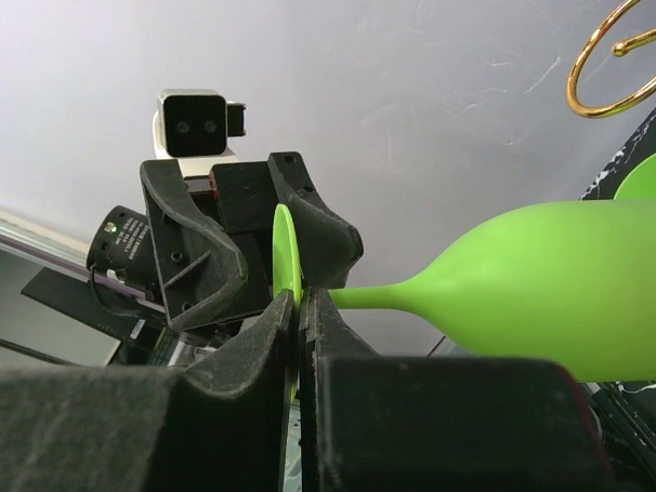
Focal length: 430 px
Measured from the camera, is the spot at (330, 215) farther than the spot at (214, 77)? True or false?
False
Depth-wise, which is further back, the spot at (350, 25) or the spot at (40, 341)? Reply in plain English.
It would be the spot at (40, 341).
Judging from the image, how far is the spot at (330, 215) from the spot at (221, 91)? Reply in plain English.
Estimated: 0.436 meters.
